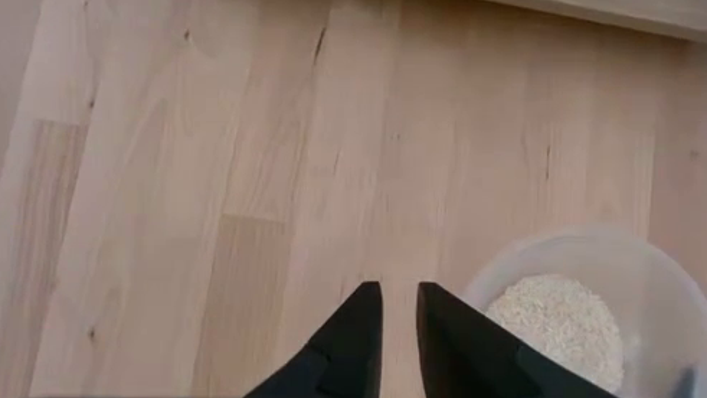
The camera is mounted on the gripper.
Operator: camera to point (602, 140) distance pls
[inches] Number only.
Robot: 12.5
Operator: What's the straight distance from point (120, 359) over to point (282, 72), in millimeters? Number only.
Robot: 207
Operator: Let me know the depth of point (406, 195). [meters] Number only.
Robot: 0.304
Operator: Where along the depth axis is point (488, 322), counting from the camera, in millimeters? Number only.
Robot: 75
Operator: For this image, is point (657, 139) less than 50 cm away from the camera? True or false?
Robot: True.
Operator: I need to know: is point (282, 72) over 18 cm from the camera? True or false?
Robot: True.
